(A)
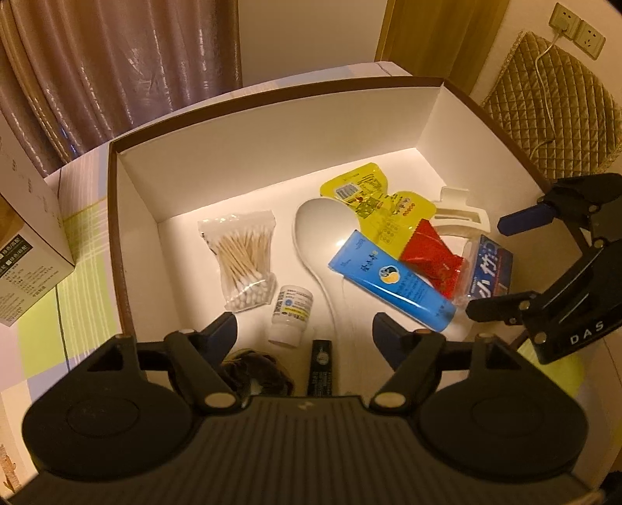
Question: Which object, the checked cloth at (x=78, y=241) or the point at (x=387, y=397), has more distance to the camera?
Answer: checked cloth at (x=78, y=241)

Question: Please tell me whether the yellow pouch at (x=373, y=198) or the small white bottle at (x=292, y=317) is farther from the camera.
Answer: yellow pouch

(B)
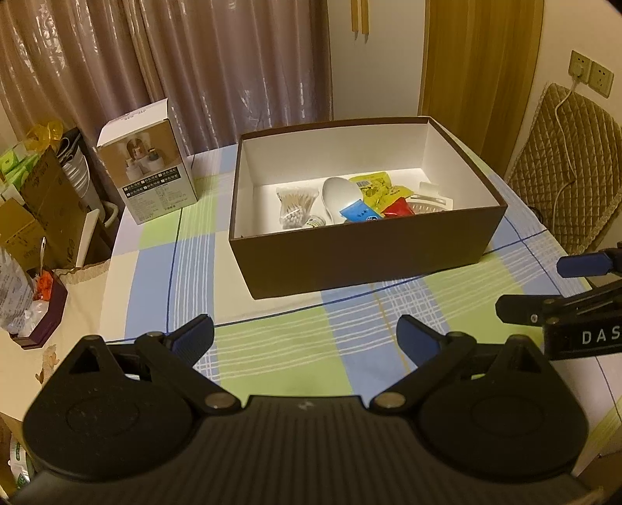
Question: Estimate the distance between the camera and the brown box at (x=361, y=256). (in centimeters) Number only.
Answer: 34.0

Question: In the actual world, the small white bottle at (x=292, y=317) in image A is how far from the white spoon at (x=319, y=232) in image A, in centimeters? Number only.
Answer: 8.0

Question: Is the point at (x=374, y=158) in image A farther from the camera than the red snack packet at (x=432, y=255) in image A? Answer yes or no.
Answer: Yes

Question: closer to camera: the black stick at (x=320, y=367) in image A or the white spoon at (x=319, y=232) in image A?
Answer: black stick

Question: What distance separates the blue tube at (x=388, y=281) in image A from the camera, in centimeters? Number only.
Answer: 24.4

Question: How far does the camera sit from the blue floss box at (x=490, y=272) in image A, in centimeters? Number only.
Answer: 24.3

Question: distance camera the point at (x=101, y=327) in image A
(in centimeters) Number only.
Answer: 22.0

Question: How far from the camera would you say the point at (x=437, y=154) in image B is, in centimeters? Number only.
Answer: 46.1

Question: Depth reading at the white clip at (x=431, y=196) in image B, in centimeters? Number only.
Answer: 44.7

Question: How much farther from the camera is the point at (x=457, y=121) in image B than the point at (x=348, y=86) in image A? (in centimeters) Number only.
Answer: 51.1

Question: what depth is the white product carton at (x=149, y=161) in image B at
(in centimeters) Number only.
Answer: 42.5

